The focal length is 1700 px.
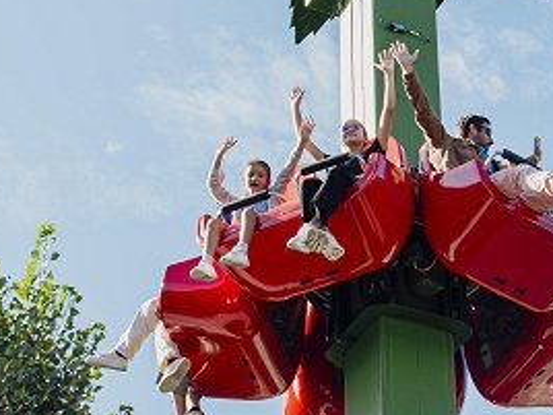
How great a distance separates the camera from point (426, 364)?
912cm

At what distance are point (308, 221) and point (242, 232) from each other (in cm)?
35

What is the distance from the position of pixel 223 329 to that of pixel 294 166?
0.98 meters

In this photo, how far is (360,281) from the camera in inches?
363

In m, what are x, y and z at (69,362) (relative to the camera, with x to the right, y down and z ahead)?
(-1.45, 1.08, 12.01)

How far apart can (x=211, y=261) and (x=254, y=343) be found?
0.66 m

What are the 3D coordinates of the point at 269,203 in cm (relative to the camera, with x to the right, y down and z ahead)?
(-4, -2, 913)

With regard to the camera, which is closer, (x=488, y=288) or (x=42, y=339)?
(x=488, y=288)

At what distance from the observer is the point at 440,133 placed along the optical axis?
9.02 m

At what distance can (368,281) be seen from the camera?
9172mm

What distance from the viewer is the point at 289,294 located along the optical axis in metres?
8.94

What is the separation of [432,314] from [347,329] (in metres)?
0.47

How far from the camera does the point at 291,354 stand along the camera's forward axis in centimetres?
965

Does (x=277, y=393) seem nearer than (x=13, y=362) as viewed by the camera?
Yes

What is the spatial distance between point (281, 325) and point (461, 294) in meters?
1.04

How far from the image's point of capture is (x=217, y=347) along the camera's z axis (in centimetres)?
937

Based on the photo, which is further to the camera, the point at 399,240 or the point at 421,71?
the point at 421,71

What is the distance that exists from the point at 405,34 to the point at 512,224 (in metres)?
2.16

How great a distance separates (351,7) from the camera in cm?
1078

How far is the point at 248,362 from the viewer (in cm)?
948

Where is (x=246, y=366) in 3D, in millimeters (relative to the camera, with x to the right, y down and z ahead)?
(-165, 887, 9513)
